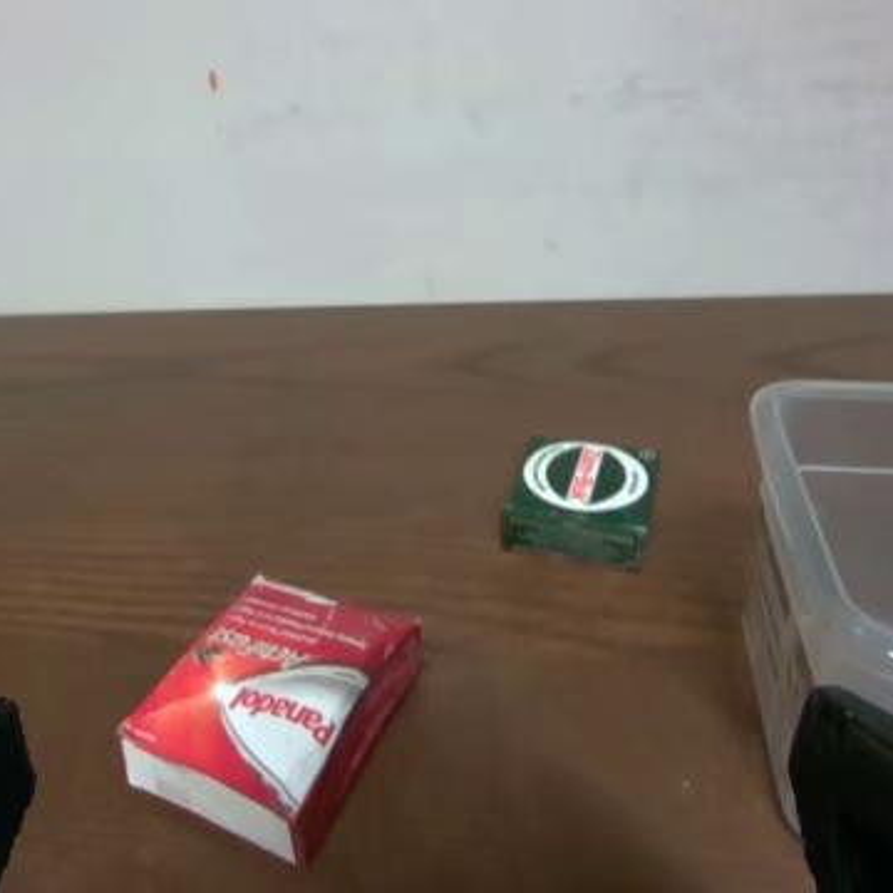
Query: What would you say the width of the red Panadol box at [274, 740] is?
a. 40mm
b. 72mm
Result: b.
Query: Guess how far the red Panadol box at [274, 740] is from the lens.
a. 386mm
b. 250mm
Result: b.
